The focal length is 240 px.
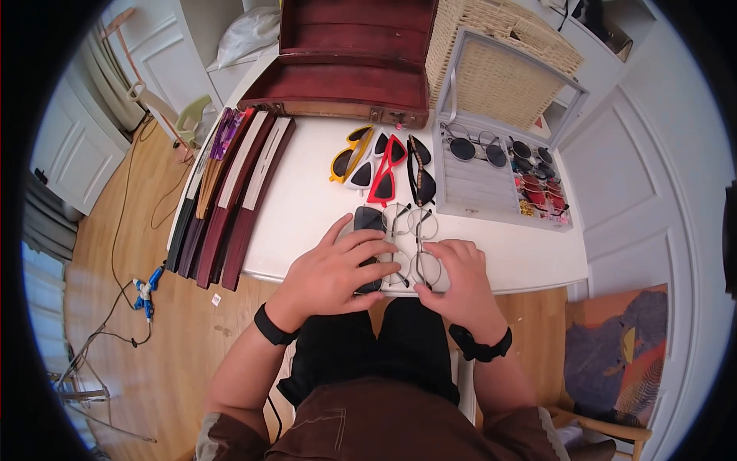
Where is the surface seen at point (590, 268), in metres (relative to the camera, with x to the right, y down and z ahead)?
(1.269, 0.178, 1.008)

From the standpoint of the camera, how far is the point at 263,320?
0.274 m

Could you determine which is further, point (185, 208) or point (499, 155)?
point (499, 155)

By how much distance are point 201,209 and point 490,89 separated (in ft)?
1.959

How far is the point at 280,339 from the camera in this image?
26.6 cm

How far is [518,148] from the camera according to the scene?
16.95 inches

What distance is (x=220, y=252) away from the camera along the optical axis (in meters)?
0.309

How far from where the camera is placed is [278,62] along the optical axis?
0.424 metres

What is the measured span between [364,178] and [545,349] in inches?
55.91

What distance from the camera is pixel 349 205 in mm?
369

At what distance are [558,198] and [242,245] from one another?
2.006 feet

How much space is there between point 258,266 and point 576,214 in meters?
0.681

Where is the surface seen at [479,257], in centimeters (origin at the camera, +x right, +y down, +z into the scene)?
(14.7, 2.7, 33.6)

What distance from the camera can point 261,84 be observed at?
1.420ft

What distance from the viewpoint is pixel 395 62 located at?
1.527ft

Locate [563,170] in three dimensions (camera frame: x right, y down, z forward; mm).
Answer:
(478, -182, 466)

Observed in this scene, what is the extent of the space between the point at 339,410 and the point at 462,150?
497 mm

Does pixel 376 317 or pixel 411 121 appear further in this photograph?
pixel 376 317

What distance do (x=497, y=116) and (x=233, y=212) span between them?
1.947ft

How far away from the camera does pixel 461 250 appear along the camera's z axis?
325 millimetres

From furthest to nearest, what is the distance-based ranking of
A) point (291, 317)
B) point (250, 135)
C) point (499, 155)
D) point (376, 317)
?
1. point (376, 317)
2. point (499, 155)
3. point (250, 135)
4. point (291, 317)

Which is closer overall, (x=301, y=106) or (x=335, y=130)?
(x=301, y=106)

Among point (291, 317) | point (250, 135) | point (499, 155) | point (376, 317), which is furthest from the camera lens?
point (376, 317)
